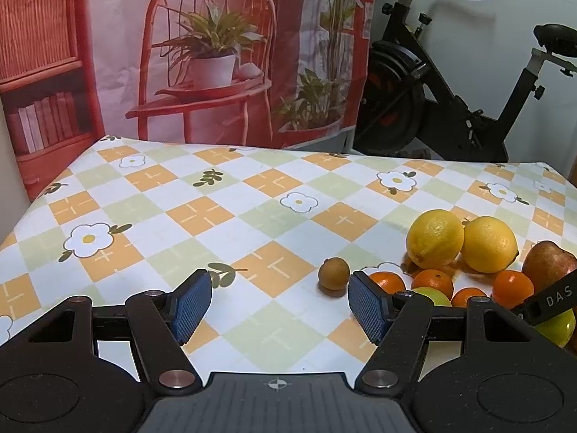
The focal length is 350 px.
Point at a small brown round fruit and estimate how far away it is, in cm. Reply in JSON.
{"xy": [335, 272], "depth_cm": 28.1}
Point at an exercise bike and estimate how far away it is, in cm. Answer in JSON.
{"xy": [396, 111], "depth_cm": 137.1}
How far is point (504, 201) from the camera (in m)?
0.436
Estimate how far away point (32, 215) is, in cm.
34.1
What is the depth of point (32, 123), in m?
0.572
